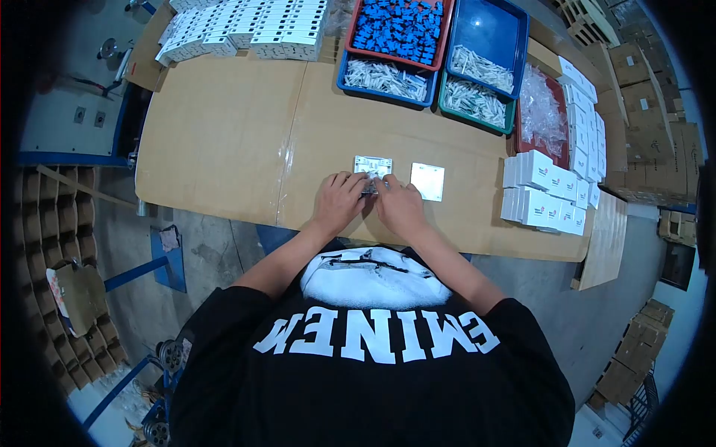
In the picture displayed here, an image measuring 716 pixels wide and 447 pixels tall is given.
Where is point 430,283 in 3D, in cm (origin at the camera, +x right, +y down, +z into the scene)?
(12.0, 12.1, 38.8)

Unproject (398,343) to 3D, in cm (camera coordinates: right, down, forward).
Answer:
(4.0, 14.9, 23.8)

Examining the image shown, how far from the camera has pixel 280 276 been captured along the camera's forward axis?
1.319 feet

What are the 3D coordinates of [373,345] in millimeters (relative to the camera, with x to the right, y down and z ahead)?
(12, 149, 234)

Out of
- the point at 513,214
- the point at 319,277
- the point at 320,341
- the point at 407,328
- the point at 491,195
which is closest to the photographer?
the point at 320,341

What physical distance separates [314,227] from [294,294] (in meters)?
0.147

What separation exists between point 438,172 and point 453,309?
13.67 inches

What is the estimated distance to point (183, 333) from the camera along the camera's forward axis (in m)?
0.516

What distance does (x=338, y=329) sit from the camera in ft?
0.823

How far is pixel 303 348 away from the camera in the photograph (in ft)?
0.704

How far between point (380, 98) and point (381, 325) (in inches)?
19.88

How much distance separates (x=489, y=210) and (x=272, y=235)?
59.0cm

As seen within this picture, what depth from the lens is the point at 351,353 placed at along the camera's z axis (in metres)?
0.216

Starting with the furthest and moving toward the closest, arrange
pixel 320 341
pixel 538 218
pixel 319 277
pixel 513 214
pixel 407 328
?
pixel 513 214 > pixel 538 218 > pixel 319 277 > pixel 407 328 > pixel 320 341

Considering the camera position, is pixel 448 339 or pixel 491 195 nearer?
pixel 448 339

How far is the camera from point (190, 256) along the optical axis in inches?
47.78

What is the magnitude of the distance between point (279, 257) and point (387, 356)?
0.935 ft

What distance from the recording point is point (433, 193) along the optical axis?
0.549 meters

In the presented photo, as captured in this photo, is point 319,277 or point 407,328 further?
point 319,277

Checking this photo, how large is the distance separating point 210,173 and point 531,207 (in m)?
0.842

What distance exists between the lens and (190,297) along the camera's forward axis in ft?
4.031

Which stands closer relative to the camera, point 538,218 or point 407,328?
point 407,328

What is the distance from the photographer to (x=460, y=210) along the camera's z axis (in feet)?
1.891
